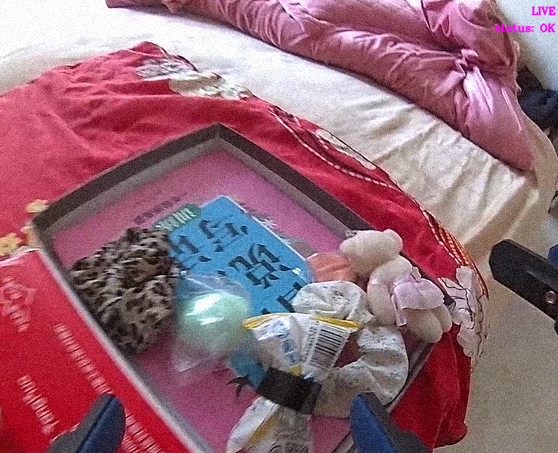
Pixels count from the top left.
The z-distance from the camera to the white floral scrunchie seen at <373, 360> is 0.22 m.
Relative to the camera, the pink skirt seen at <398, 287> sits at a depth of 0.24 m.
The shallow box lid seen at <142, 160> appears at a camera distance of 0.32 m.
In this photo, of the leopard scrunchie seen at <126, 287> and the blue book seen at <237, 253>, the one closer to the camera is the leopard scrunchie.
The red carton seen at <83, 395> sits 0.13 m from the camera.
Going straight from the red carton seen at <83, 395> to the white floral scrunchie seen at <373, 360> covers 0.18 m.
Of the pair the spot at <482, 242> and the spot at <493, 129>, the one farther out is the spot at <493, 129>.
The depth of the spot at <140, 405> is 0.13 m.
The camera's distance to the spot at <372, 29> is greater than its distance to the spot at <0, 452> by 0.53 m.
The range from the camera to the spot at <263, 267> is 0.29 m.
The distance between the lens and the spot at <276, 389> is 0.19 m.
